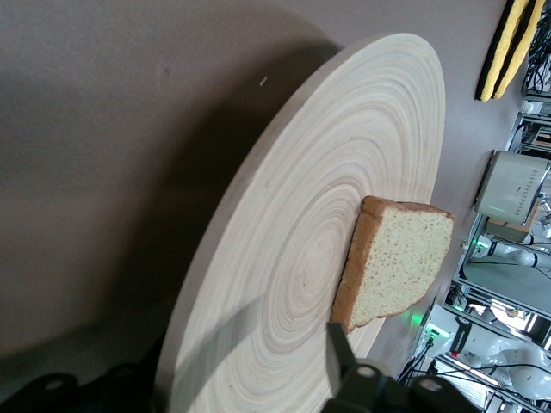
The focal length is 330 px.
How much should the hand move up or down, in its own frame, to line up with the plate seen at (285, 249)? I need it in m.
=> 0.039 up
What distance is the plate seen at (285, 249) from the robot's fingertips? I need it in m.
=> 0.048
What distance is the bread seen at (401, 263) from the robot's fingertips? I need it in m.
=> 0.175
